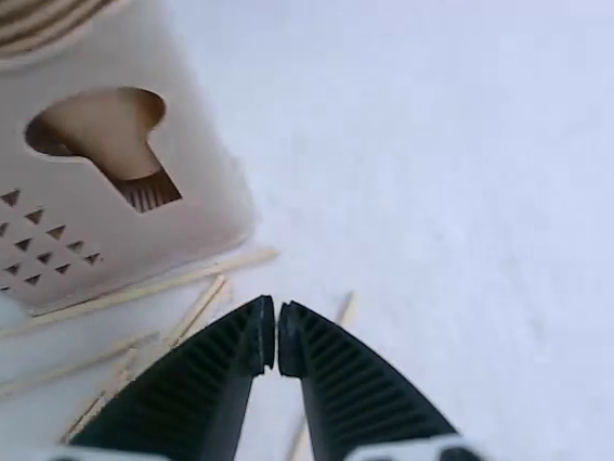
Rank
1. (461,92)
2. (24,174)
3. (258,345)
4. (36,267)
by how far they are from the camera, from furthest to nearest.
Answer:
(461,92)
(36,267)
(24,174)
(258,345)

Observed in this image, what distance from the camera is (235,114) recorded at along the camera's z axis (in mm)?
339

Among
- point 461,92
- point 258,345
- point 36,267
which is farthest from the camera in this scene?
point 461,92

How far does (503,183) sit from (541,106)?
0.06 meters

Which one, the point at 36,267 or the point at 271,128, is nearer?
the point at 36,267

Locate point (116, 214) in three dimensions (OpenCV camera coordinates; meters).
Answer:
(-0.089, -0.008, 0.228)

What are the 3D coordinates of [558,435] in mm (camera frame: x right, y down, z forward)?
(116, 94, 232)

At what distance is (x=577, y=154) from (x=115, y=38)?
263mm

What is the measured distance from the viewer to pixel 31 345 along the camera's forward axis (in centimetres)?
27.8

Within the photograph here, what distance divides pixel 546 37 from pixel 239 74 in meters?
0.21

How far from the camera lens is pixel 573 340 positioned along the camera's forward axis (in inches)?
9.85

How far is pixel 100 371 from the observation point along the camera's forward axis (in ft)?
0.87

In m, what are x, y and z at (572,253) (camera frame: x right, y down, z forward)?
(0.141, 0.012, 0.270)

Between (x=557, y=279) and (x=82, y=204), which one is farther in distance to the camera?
(x=557, y=279)

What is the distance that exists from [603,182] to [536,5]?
0.467ft

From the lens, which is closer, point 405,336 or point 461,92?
point 405,336

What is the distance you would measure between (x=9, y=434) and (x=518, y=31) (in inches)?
15.60

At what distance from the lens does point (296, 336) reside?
122mm

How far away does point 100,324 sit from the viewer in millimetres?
279

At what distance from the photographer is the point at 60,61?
14.5 cm

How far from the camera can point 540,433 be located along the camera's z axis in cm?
23.3

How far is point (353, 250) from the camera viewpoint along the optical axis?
0.28 meters

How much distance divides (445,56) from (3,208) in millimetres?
282
